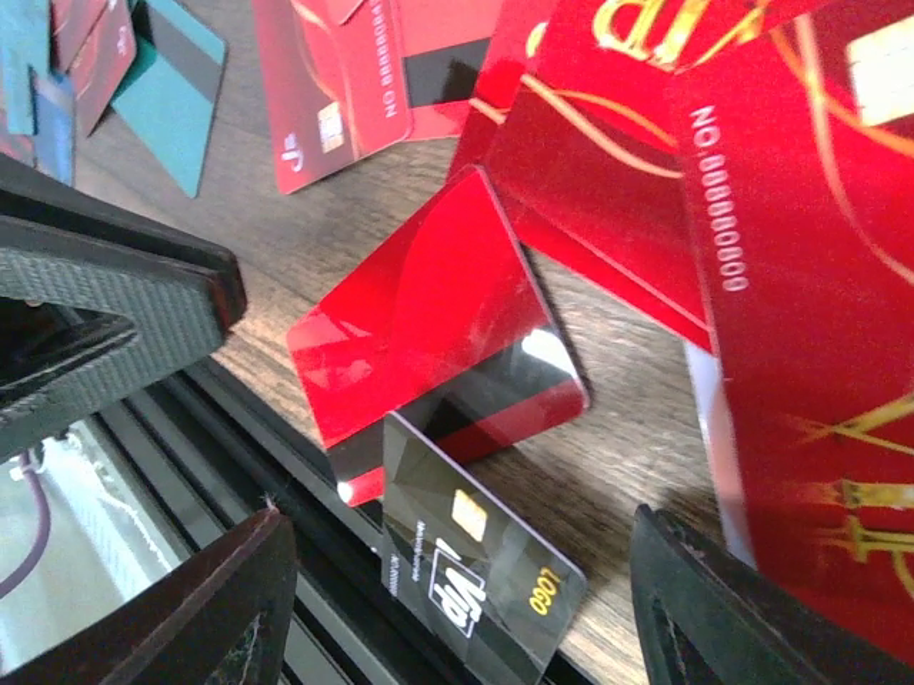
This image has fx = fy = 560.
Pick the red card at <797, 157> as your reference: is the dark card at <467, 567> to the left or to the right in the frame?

left

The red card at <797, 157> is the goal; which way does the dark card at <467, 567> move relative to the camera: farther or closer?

closer

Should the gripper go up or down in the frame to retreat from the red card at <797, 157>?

down

